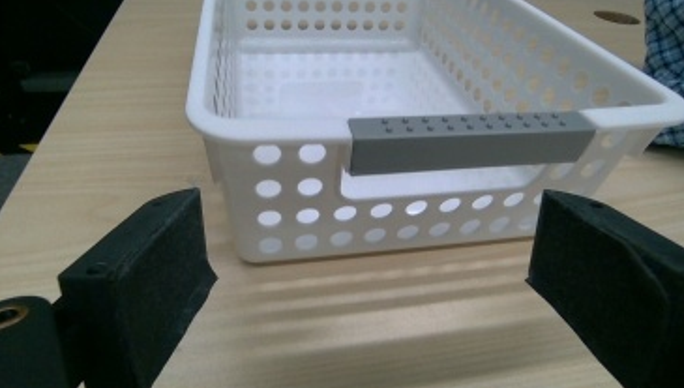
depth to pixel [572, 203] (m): 0.088
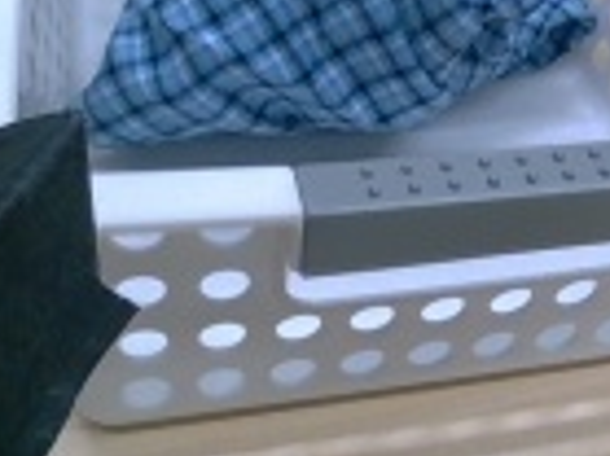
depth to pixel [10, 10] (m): 0.170
